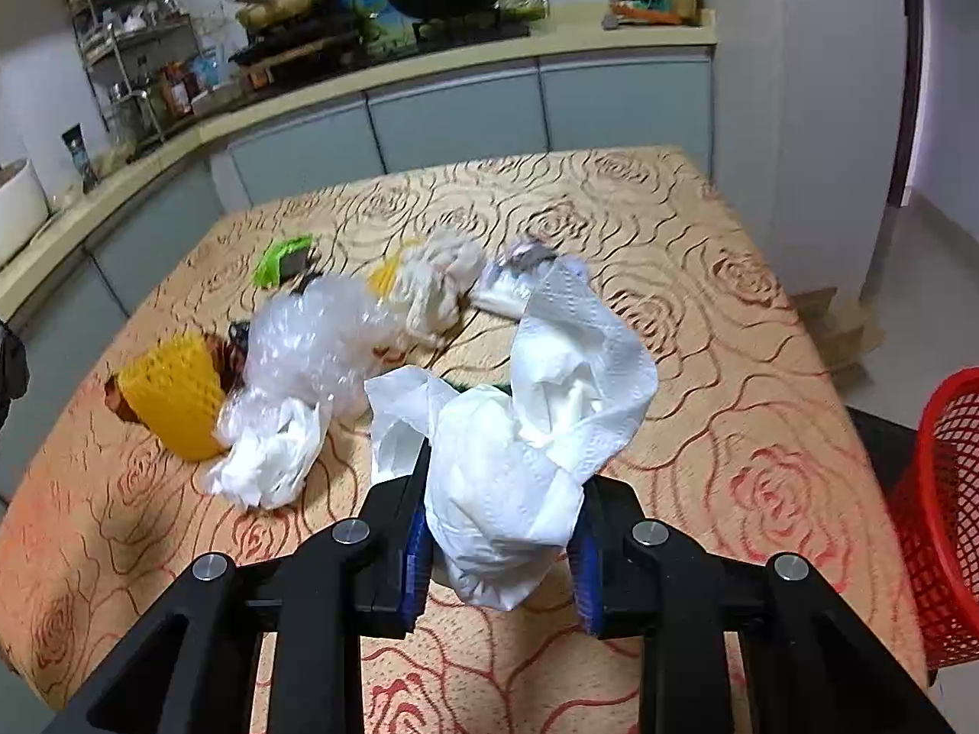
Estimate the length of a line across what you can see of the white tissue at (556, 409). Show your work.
True size ≈ 4.9 cm
Endpoints: (425, 505), (643, 346)
Size in the image = √((643 - 425)² + (505 - 346)²) = 270 px
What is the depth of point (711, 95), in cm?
86.1
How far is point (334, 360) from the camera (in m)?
0.242
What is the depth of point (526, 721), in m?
0.132
